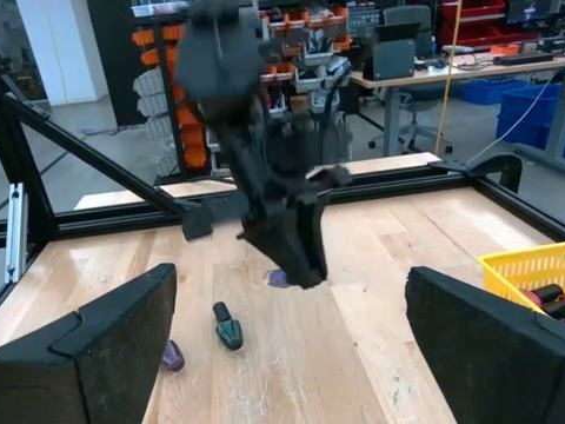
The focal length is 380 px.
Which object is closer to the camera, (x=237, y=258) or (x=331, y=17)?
(x=237, y=258)

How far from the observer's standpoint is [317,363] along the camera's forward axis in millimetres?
359

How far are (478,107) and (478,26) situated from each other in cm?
80.5

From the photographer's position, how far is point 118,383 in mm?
69

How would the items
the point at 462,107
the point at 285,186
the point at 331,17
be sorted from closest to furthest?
the point at 285,186 → the point at 331,17 → the point at 462,107

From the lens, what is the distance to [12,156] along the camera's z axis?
1.724 feet

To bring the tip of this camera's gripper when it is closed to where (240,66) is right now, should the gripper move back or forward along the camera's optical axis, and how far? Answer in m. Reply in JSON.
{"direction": "forward", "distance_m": 0.149}

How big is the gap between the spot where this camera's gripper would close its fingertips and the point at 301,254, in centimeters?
22.2

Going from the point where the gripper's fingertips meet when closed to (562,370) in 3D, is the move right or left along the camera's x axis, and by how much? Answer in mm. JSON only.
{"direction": "right", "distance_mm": 41}

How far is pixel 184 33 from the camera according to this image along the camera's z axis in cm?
26.6

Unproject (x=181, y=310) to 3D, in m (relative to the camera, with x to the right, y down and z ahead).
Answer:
(-0.118, 0.114, 0.431)

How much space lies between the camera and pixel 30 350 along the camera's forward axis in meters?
0.056

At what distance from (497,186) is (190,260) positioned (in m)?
0.499

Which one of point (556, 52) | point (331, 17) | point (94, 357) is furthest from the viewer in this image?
point (556, 52)

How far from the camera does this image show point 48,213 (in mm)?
580

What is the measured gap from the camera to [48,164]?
3.368 metres

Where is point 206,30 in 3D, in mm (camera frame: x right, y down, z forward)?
(-54, -129, 264)

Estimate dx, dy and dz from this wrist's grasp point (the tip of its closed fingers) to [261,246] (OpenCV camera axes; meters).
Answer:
(-0.020, 0.012, 0.224)

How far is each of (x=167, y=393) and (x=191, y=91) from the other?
263mm

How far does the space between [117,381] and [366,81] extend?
7.334 ft

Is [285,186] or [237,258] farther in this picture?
[237,258]

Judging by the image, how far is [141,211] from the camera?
0.634 metres

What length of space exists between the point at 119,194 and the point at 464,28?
14.068 feet

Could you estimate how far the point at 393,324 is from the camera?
1.308ft

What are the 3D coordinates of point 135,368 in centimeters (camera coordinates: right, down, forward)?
(-3.1, 3.3, 7.6)

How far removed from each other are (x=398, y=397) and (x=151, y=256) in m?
0.371

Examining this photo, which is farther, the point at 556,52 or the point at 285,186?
the point at 556,52
